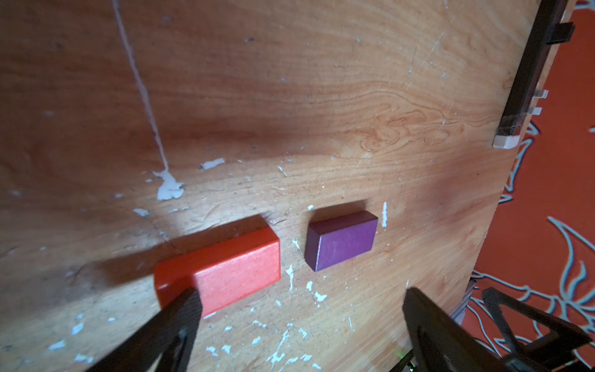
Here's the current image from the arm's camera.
whats closer to the camera the purple block at (341, 241) or pixel (327, 279)
The purple block at (341, 241).
Depth comparison between the orange-red block at (225, 274) and pixel (393, 155): which is farther?
Pixel (393, 155).
Between the purple block at (341, 241) and the orange-red block at (225, 274), how far is it? No need to be exact.
0.08 meters.
Camera-to-pixel (529, 97) range? No need to be exact.
0.27 meters.
In this picture, how far from the camera is pixel (55, 166)? No need to be exact.
0.07 meters.
